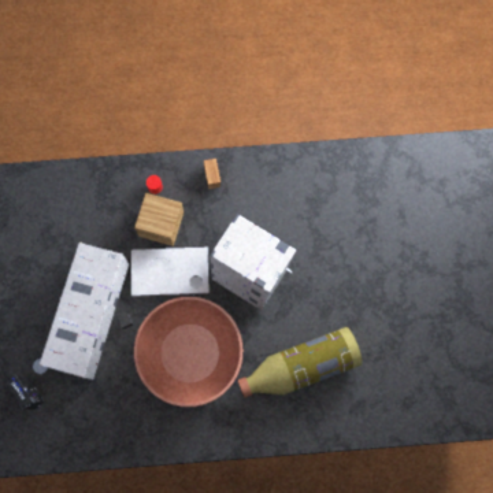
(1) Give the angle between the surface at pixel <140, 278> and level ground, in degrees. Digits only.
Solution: 0
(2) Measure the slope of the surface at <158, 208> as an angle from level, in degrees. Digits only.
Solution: 0
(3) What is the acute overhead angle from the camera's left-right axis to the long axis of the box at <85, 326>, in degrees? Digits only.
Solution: 75
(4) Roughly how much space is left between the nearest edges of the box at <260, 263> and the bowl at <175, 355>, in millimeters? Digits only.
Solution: 39
